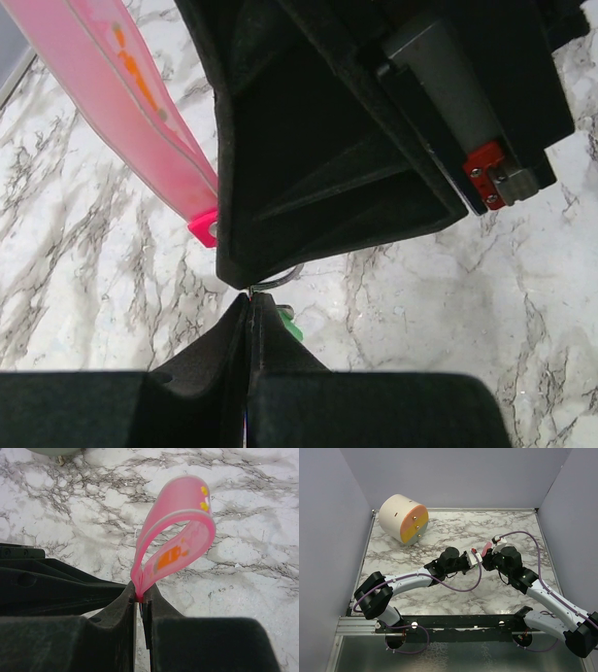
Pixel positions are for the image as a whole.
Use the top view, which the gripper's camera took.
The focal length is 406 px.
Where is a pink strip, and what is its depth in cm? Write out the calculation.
Position in the image: (113, 93)
Endpoints: (95, 131), (162, 84)
Span in pixels = √((162 − 95)² + (131 − 84)²) = 82 px
Physical span ≈ 2.2 cm
Distance = focal length × physical span / span in pixels = 406 × 2.2 / 82 = 10.9 cm
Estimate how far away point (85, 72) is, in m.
0.098
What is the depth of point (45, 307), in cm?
38.2
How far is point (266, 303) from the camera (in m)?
0.132
